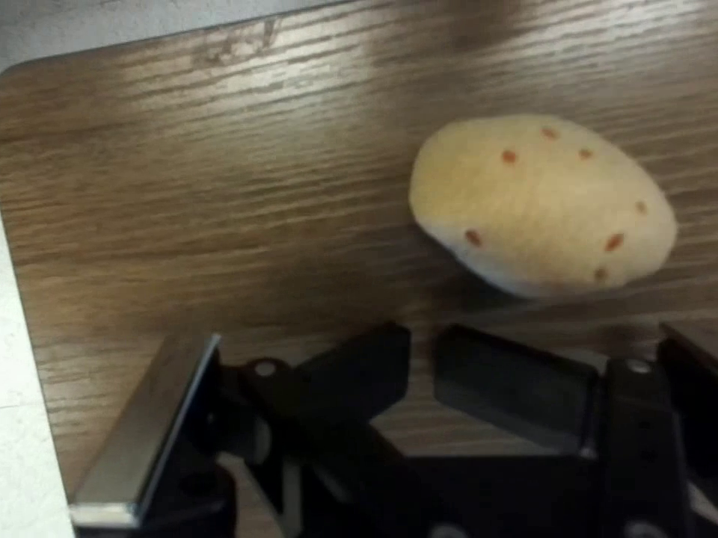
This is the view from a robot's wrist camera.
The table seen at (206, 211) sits 0.141m from the camera.
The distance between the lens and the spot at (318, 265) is 0.142m.
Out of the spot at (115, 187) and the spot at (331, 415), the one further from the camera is the spot at (115, 187).
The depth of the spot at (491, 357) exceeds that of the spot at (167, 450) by 0.041m.
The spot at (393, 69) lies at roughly 0.134m from the camera.
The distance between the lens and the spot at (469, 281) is 0.143m.
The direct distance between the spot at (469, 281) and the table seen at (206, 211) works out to 0.071m.
